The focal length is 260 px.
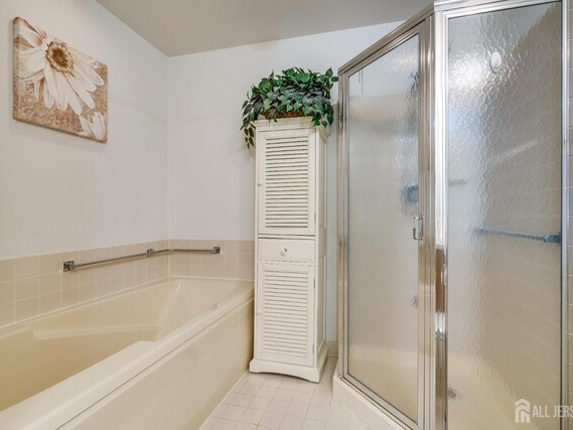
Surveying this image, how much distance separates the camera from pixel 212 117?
89.8 inches

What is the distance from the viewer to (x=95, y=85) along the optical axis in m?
1.73

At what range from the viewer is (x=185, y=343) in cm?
125

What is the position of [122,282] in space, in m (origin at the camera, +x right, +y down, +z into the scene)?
(-1.15, 0.47, 1.92)

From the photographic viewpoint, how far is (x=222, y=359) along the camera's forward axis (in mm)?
1533

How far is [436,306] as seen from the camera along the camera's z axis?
107 cm

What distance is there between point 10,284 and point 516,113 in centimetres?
236

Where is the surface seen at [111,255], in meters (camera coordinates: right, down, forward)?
(-1.17, 0.27, 1.84)

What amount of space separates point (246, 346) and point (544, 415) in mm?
1534

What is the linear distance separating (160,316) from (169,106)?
1751 mm

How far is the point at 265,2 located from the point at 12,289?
6.99ft

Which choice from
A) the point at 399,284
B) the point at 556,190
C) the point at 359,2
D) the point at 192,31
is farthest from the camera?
the point at 192,31

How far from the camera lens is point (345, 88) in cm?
160

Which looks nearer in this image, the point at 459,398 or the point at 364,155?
the point at 459,398

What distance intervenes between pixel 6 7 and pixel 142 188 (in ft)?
3.73

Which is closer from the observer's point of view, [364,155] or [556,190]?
[556,190]

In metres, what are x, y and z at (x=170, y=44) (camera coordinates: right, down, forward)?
(-0.94, -1.39, 2.20)

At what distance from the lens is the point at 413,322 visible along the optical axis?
1197 mm

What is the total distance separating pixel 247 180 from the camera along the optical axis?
220cm

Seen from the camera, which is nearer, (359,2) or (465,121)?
(465,121)

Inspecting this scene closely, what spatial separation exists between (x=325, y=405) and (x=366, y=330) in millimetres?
479

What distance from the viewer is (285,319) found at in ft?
5.68

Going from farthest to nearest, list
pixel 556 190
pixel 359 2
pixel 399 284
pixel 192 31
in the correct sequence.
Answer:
pixel 192 31 → pixel 359 2 → pixel 399 284 → pixel 556 190
